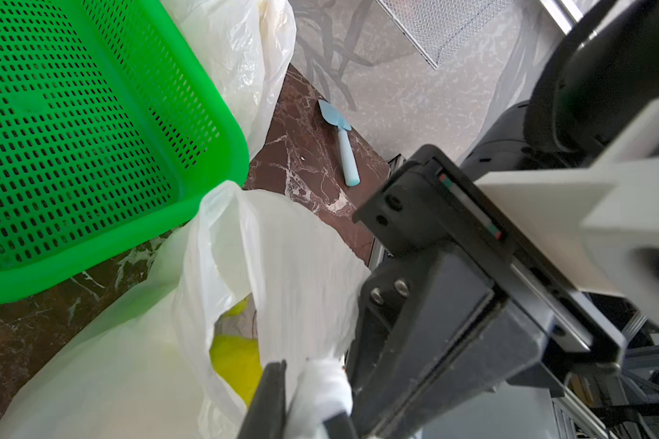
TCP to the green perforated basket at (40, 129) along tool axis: 24.5 centimetres
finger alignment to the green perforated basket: 25.2 centimetres left and 0.1 centimetres up
